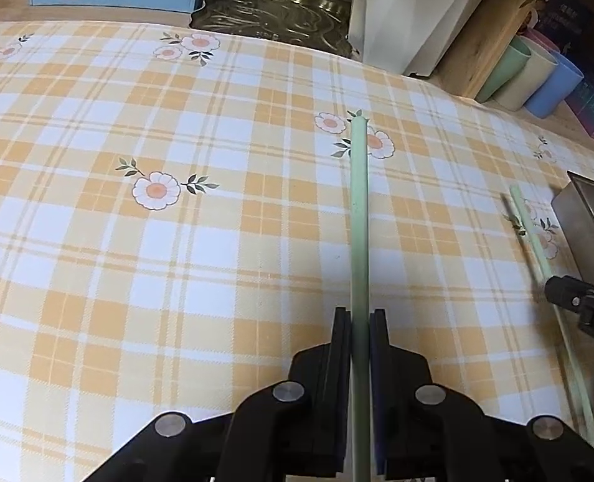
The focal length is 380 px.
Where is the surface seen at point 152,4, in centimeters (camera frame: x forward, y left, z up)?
(40.4, 20.1, 29.9)

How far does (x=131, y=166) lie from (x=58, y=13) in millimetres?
359

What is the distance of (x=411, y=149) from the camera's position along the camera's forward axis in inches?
12.35

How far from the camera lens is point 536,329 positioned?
0.759ft

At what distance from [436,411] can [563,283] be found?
20.2cm

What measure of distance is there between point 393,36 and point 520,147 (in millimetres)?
197

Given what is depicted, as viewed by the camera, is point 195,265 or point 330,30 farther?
point 330,30

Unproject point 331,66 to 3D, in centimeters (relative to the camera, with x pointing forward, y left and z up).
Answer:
(36.4, -3.1, 17.9)

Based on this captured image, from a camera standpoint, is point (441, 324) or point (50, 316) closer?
point (50, 316)

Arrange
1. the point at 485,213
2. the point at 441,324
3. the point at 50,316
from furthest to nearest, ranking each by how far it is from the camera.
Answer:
the point at 485,213
the point at 441,324
the point at 50,316

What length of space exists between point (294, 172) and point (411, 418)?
21.0cm

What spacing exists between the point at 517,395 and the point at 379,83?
31.6 centimetres

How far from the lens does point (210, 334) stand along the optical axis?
0.186m

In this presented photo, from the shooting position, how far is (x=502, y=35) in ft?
1.096

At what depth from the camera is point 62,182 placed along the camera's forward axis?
212 millimetres

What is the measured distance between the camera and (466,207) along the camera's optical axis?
288mm

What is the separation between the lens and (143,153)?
0.790 ft

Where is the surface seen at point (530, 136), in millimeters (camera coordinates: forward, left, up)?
(400, -288, 130)

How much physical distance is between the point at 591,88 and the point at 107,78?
78.4cm

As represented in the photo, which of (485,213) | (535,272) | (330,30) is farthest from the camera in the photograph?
(330,30)

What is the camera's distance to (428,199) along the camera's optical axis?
0.281 meters

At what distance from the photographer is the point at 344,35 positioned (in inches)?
18.49

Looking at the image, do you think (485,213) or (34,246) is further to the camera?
(485,213)
